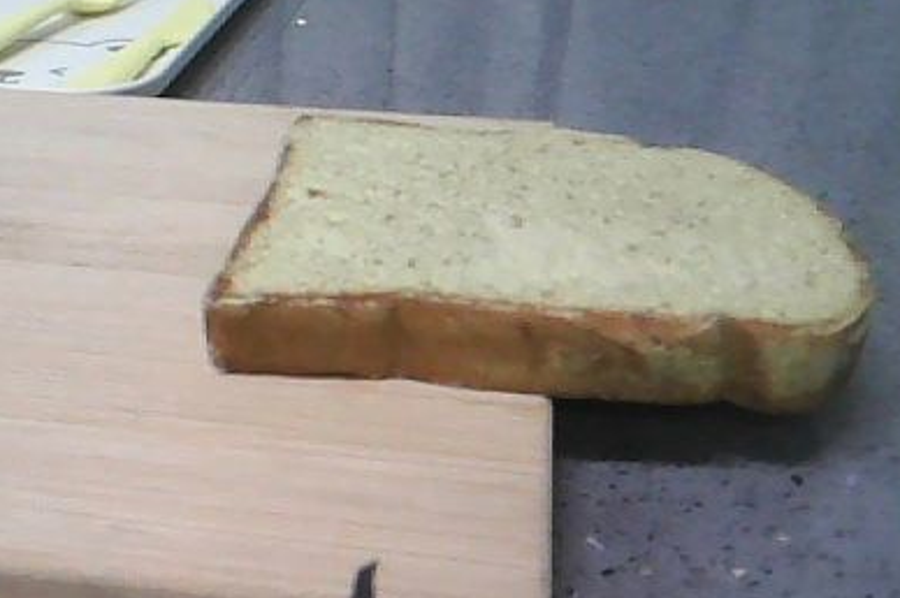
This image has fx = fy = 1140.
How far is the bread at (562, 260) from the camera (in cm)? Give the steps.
True span ≈ 13.9 cm
Endpoints: (243, 236), (870, 285)
Apparent span = √((870 − 243)² + (285 − 236)²) = 629 px
Depth = focal length × true span ÷ apparent span = 1140 × 13.9 ÷ 629 = 25.2 cm
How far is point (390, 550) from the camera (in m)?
0.198
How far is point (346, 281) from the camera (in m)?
0.242
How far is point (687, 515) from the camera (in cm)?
23.3
